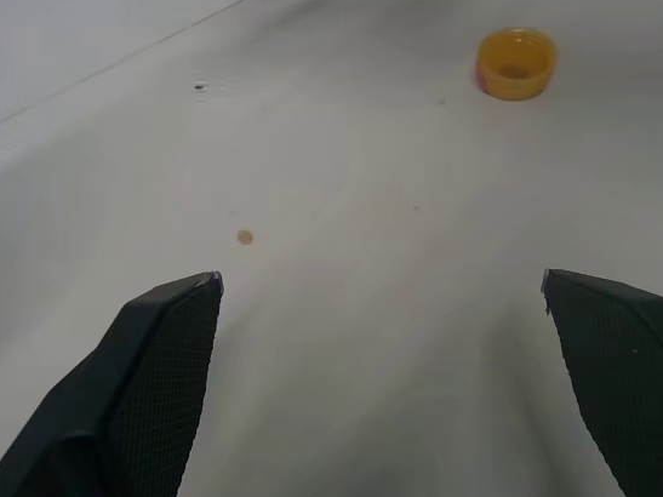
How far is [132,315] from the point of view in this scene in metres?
0.075

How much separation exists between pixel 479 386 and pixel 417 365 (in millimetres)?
17

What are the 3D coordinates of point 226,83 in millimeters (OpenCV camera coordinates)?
(-48, -75, 218)

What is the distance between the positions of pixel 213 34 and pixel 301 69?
60 mm

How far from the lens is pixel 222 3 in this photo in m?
0.264

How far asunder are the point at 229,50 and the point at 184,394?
19.7cm

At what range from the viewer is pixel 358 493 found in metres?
0.110

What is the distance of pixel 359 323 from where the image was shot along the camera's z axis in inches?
5.49

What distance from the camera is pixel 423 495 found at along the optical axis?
0.109 m

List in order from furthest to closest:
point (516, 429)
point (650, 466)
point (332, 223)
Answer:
point (332, 223) > point (516, 429) > point (650, 466)

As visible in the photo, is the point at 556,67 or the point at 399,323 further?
the point at 556,67

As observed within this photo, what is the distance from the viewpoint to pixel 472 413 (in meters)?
0.119

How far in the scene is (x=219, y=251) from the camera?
162mm

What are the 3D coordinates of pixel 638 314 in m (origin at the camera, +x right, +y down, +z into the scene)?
(0.047, 0.010, 0.072)

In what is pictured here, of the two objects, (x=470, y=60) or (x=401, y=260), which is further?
(x=470, y=60)

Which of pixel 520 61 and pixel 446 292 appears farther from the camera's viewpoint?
pixel 520 61

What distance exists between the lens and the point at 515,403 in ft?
0.386

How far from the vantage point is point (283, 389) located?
0.125 m

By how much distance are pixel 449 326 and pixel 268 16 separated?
7.76 inches

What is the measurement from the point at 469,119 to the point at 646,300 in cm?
13.0

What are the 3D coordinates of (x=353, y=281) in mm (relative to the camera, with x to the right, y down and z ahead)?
(7, 10, 149)

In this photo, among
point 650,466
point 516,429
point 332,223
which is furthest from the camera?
point 332,223

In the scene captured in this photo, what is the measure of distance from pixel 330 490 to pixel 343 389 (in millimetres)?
25
